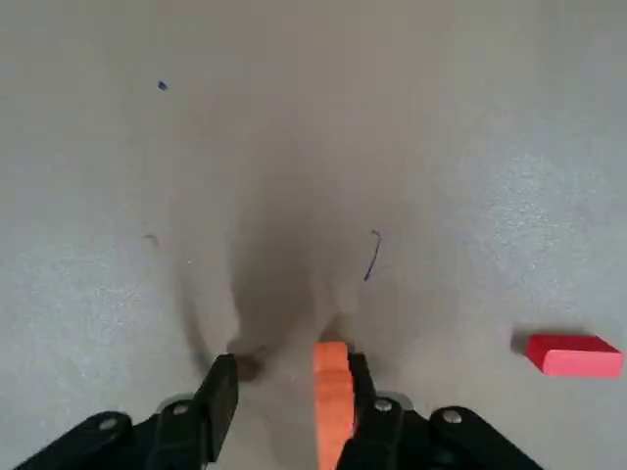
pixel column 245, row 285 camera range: 15.0 cm
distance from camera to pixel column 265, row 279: 14.9 cm
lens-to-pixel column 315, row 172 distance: 13.9 cm
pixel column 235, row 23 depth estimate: 12.6 cm
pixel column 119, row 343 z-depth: 15.6 cm
